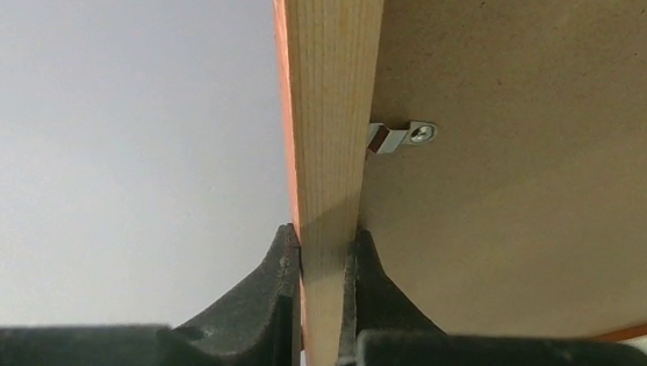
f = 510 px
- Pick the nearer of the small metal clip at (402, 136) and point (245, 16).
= small metal clip at (402, 136)
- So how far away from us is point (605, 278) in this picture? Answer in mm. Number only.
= 255
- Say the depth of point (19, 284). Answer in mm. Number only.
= 751
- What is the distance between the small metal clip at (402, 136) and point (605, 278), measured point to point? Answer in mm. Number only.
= 191
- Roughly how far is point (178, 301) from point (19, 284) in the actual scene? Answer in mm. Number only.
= 225
